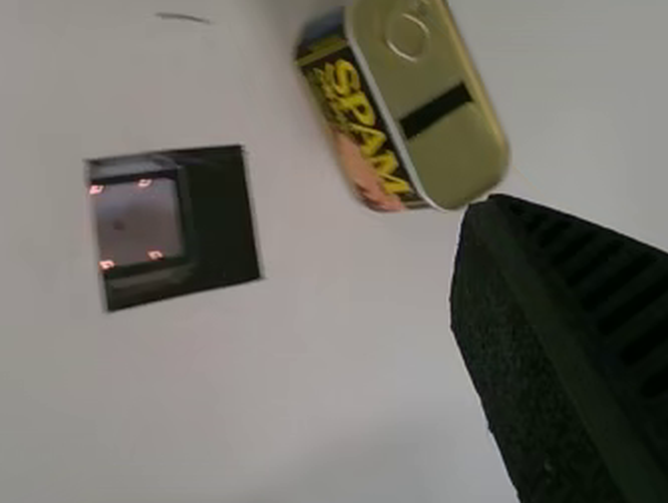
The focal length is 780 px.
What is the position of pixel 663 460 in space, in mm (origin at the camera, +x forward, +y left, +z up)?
(77, -29, -18)

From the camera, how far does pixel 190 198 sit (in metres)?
0.329

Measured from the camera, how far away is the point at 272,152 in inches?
13.85

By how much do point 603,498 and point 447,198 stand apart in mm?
264

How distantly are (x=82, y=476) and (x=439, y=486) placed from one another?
6.95 inches

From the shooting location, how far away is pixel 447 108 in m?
0.336

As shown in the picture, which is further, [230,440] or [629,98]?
[629,98]

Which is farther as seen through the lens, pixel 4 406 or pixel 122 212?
pixel 122 212

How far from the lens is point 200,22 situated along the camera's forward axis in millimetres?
333

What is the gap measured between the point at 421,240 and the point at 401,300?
32mm

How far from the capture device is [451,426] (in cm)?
40.4

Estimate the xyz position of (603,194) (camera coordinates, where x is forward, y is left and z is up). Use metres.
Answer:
(0.470, -0.153, 0.034)

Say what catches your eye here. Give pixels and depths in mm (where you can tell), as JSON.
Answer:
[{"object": "scanner window", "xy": [144, 220]}, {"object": "tin", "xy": [455, 144], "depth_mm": 338}]

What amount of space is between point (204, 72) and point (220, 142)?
32 mm

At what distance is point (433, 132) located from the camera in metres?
0.333

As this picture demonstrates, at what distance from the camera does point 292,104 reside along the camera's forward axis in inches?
14.09

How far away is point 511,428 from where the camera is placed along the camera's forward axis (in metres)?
0.101

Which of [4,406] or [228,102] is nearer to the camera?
[4,406]
